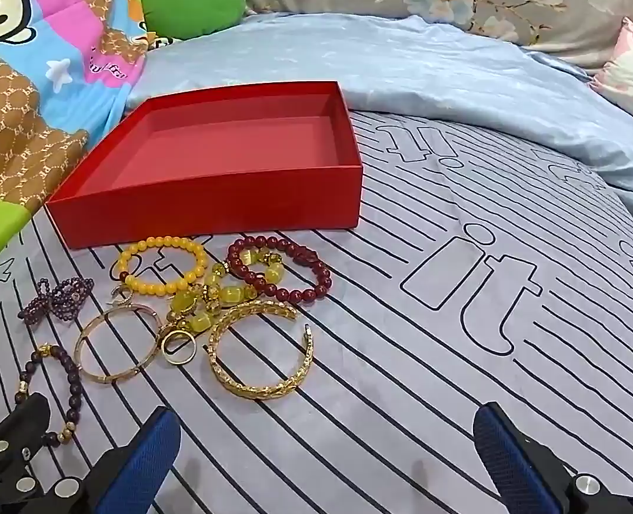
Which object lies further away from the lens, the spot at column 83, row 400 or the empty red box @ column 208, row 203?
the empty red box @ column 208, row 203
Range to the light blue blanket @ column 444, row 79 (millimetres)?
Somewhere near 512mm.
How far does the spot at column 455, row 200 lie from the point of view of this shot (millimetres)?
Maybe 301mm.
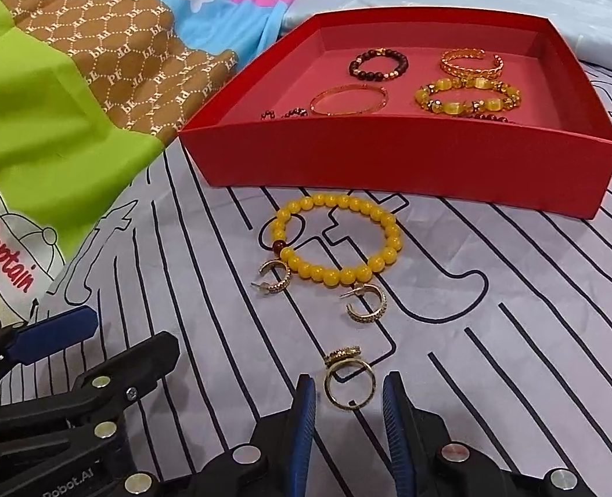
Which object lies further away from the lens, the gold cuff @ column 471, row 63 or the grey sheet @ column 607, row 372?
the gold cuff
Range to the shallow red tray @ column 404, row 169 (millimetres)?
Somewhere near 176mm.
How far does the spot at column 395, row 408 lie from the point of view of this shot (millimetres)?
Maybe 94mm.
